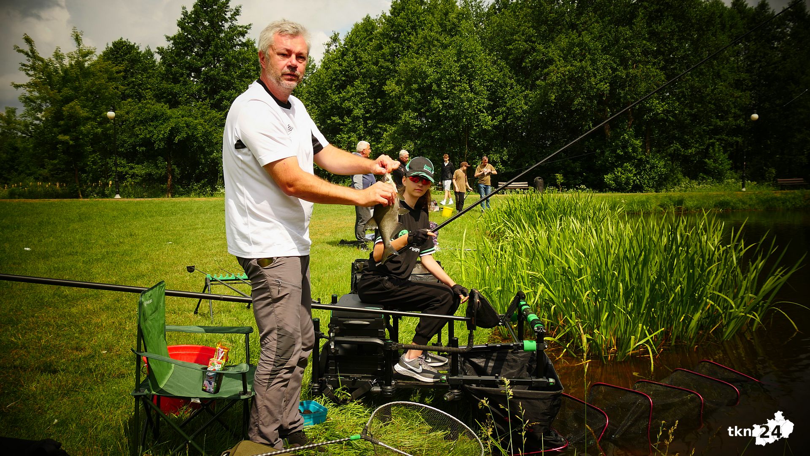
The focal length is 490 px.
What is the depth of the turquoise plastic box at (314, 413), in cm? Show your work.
Edges: (299, 411), (327, 411)
Real span ≈ 16.3 cm
Span in pixels = 327 - 299 = 28 px
Distance from the camera = focal length * real span / span in pixels = 490 * 16.3 / 28 = 285.2 cm
